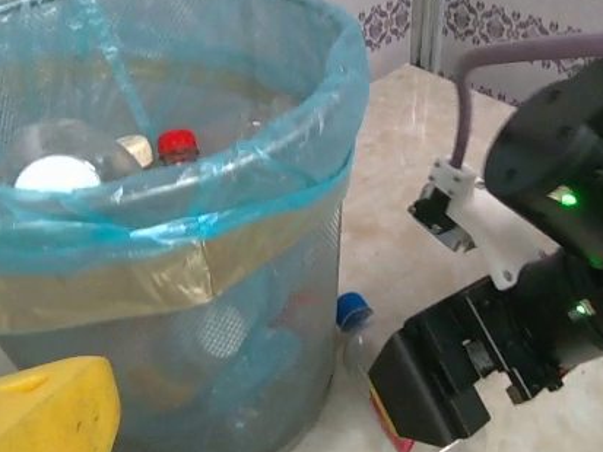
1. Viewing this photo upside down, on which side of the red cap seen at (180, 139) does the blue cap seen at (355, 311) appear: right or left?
Left.
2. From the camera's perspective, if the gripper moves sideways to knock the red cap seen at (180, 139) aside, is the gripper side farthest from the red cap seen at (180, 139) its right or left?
Right.
